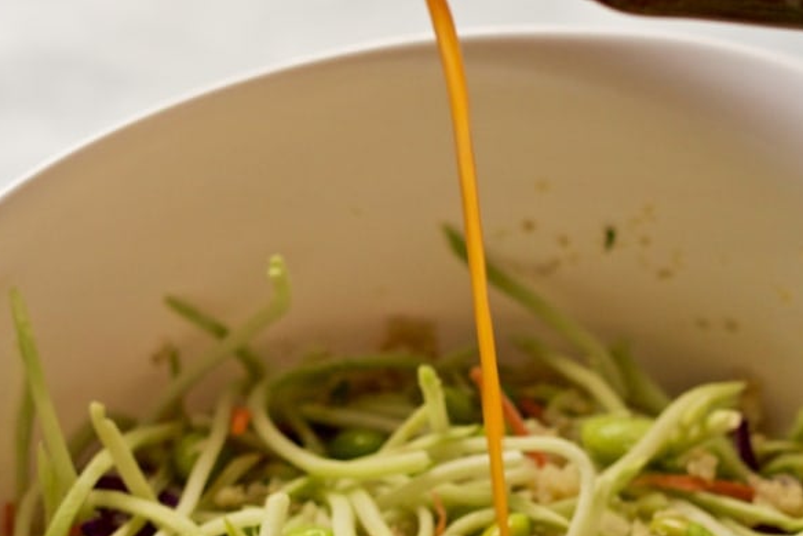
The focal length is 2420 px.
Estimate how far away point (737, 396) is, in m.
0.606
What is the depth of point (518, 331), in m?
0.628
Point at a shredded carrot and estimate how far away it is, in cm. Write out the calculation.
Pixel: (694, 485)
Edges: (632, 480), (754, 492)
Span in pixels = sqrt((754 - 632)^2 + (492 - 480)^2) = 123 px
True span: about 2.9 cm
Depth = focal length * true span / span in pixels = 2420 * 2.9 / 123 = 57.1 cm
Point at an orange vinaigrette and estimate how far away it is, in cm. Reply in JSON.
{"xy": [473, 219], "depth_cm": 54.2}
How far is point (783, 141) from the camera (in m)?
0.570
